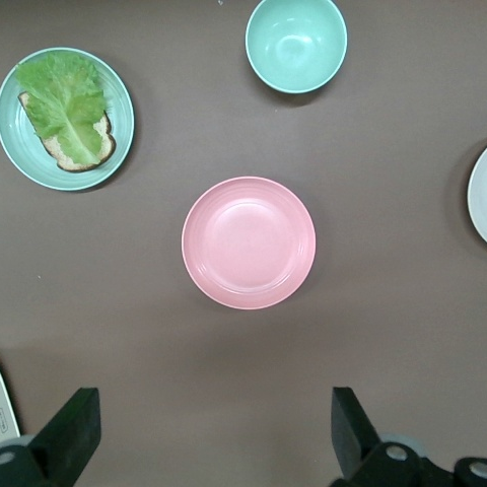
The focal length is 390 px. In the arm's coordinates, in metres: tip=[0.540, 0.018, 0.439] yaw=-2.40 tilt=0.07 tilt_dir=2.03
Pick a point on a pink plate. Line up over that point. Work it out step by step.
Pink plate: at (249, 233)
Where the gripper would land: (240, 244)
Offset right in the picture ≈ 0.014 m
Offset up in the picture ≈ 0.015 m
Picture right, in the arm's axes = (cos(yaw), sin(yaw)) = (cos(-2.40), sin(-2.40)) = (-0.737, -0.675)
Picture up, in the arm's axes = (-sin(yaw), cos(yaw)) = (0.675, -0.737)
Move = offset right × picture right + offset up × picture up = 0.014 × (-0.737, -0.675) + 0.015 × (0.675, -0.737) = (0.000, -0.021) m
New position = tip + move = (0.540, 0.018) + (0.000, -0.021) = (0.540, -0.003) m
Length of the move = √(0.000² + (-0.021)²) = 0.021 m
Lined up before moving (within 0.02 m)? 0.021 ≥ 0.02, so no
